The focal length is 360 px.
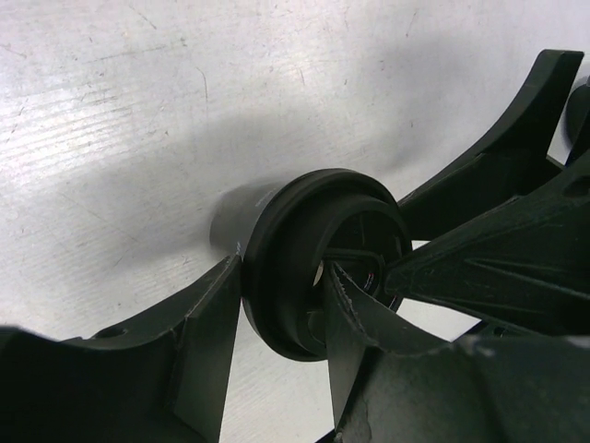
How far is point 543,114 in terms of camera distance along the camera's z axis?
0.170 metres

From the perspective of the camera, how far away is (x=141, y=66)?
20.0 centimetres

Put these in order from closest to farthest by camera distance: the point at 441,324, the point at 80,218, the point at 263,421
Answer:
the point at 80,218
the point at 263,421
the point at 441,324

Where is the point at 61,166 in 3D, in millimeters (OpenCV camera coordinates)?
(-123, -31, 190)

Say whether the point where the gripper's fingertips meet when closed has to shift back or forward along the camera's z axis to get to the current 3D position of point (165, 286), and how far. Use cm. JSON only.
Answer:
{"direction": "forward", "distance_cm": 7.5}

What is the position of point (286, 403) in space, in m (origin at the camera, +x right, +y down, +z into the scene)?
(-0.005, 0.138, 0.281)

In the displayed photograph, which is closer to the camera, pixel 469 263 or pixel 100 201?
pixel 469 263

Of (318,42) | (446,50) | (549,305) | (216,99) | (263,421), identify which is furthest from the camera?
(446,50)

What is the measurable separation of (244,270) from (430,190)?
10.9 cm

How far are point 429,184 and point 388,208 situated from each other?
54 mm

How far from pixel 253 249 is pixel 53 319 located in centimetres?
13.7

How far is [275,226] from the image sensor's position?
0.140 metres

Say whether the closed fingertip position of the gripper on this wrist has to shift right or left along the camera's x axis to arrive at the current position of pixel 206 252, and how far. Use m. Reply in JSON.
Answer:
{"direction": "left", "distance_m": 0.050}

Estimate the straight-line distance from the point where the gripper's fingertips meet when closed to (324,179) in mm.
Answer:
40

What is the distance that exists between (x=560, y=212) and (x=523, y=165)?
6.1cm

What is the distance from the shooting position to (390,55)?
275 mm

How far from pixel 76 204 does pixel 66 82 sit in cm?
6.3

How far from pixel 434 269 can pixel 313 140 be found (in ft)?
0.459

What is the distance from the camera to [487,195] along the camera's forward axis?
18.9 cm

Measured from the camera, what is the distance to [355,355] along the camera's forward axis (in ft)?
0.222

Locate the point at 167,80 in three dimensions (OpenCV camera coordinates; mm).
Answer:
(-72, -83, 207)

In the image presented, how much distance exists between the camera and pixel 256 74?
23.1 centimetres

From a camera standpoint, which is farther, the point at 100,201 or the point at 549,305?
the point at 100,201

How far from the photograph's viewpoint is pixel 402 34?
27.7cm

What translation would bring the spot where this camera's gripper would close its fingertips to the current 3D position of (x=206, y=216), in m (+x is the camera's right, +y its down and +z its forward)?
(-0.050, -0.023, 0.080)

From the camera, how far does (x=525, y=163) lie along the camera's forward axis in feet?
0.590
